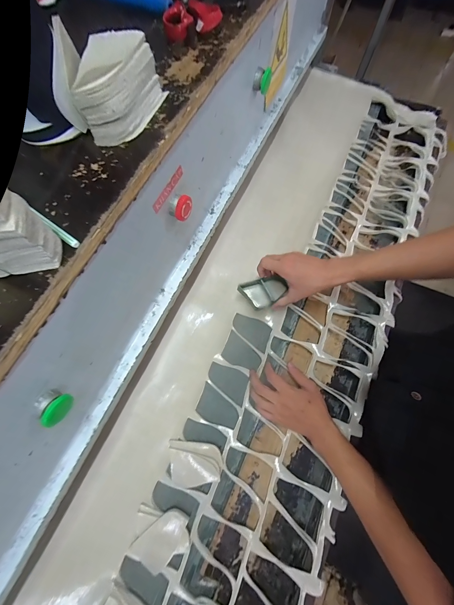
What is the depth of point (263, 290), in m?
0.496
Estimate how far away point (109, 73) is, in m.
0.254
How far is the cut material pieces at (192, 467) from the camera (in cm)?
44.4
